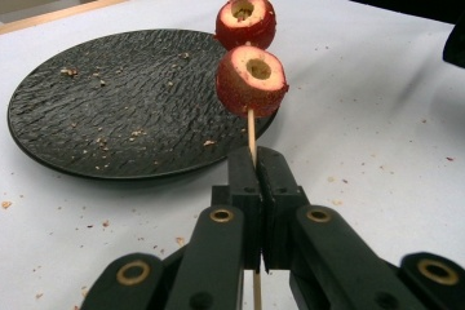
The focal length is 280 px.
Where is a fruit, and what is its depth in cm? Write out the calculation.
Position in the image: (246, 17)
Endpoints: (216, 25), (275, 25)
Apparent size = 275 − 216 = 59 px
Real size ≈ 2.7 cm
Depth = focal length × real size ÷ apparent size = 280 × 2.7 ÷ 59 = 12.8 cm
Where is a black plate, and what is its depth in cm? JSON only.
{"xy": [123, 118], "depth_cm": 21.6}
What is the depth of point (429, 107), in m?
0.252
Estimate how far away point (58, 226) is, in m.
0.161
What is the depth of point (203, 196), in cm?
17.9
